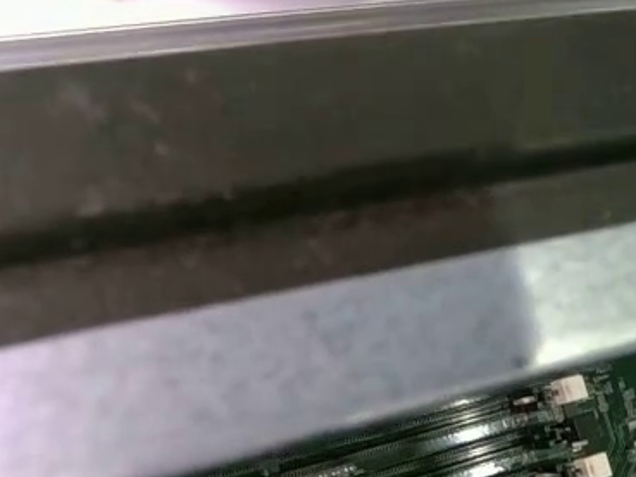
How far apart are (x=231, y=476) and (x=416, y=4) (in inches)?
6.76

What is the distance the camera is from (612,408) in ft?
0.614

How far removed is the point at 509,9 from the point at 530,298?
0.803 feet

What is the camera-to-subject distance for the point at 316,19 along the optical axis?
0.238 meters

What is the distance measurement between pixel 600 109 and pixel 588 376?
17.3 centimetres

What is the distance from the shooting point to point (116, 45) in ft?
0.737

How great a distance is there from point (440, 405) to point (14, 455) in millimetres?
18

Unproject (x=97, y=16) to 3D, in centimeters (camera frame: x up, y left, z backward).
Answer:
(6.9, 6.8, -22.5)

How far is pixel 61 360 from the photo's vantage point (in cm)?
2.8

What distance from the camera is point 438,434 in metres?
0.176

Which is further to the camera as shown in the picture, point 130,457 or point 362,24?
point 362,24

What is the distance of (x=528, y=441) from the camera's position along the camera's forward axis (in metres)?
0.177

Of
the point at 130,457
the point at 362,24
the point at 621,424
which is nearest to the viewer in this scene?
the point at 130,457

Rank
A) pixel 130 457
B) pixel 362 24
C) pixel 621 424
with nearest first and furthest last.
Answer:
pixel 130 457 < pixel 621 424 < pixel 362 24

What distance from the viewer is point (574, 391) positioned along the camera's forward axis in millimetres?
169

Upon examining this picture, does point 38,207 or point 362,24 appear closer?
point 38,207

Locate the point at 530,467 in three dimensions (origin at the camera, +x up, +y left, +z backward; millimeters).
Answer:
(-61, -57, -175)

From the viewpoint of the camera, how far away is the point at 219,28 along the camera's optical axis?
0.759 ft

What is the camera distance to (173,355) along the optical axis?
1.13 inches

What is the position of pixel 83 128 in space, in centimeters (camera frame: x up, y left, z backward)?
(0.5, 1.0, -3.0)

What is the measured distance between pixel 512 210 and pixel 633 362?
184mm
